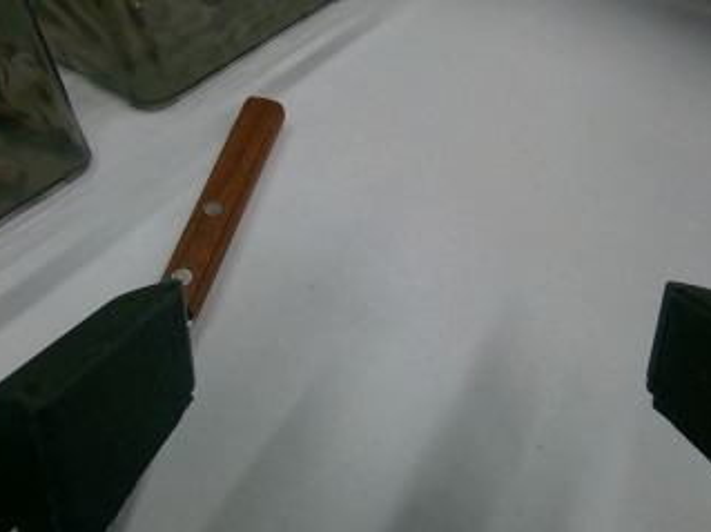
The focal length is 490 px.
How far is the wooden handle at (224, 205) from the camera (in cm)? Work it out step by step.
True size ≈ 1.4 cm
Edges: (201, 195), (242, 214)
Size in pixels = √((242 - 201)² + (214 - 195)²) = 45 px
Distance from the camera = focal length × true size / size in pixels = 490 × 1.4 / 45 = 15.2 cm
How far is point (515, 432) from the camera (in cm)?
13.4
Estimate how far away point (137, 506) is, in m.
0.111
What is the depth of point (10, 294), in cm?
13.8
